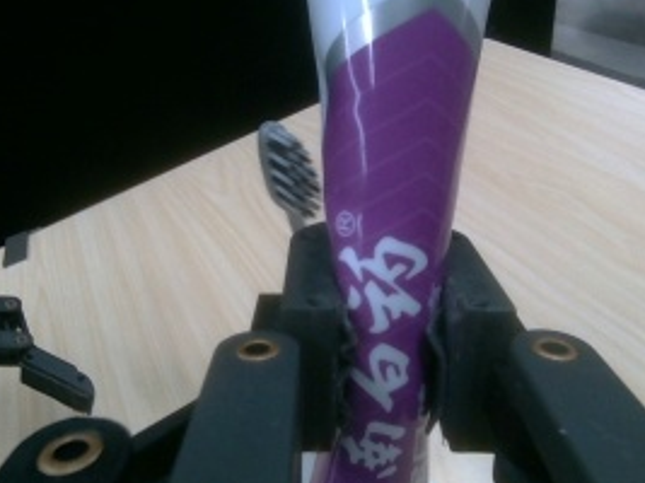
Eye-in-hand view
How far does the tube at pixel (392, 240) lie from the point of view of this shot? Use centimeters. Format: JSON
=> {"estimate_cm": 7.2}
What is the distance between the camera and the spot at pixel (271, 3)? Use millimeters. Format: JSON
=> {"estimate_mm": 701}
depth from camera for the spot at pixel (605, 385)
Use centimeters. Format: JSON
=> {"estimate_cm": 6.2}
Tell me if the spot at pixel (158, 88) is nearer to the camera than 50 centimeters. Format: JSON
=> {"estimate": false}
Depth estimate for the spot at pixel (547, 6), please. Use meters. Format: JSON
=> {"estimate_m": 1.289}
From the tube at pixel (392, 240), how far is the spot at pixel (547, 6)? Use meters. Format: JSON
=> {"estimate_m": 1.460}
